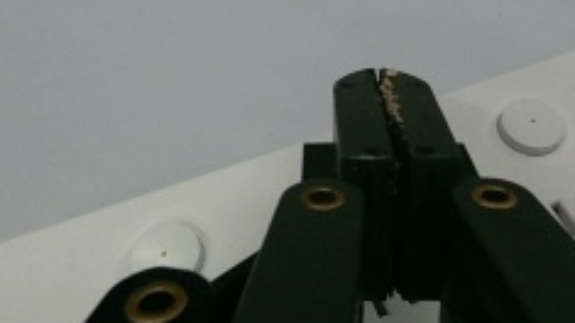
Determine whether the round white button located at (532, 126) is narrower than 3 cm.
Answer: yes
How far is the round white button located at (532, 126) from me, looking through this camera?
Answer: 12.0 cm
